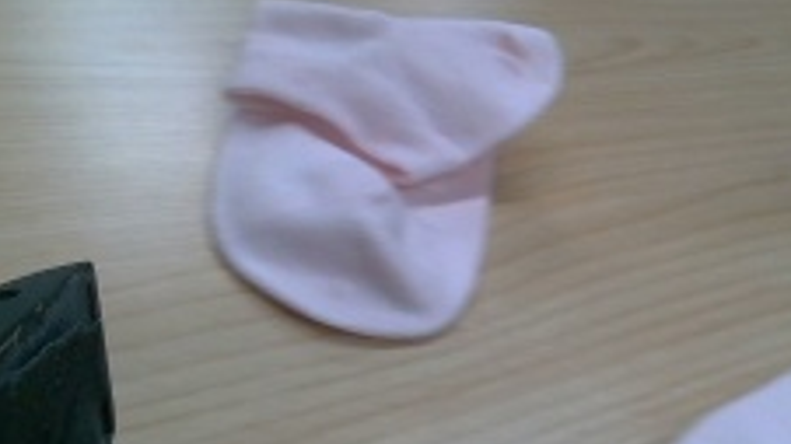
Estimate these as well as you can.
the pale pink sock at pixel <379, 99> grip opening ... 0.08 m
the pale pink sock at pixel <379, 99> observed depth ... 0.21 m
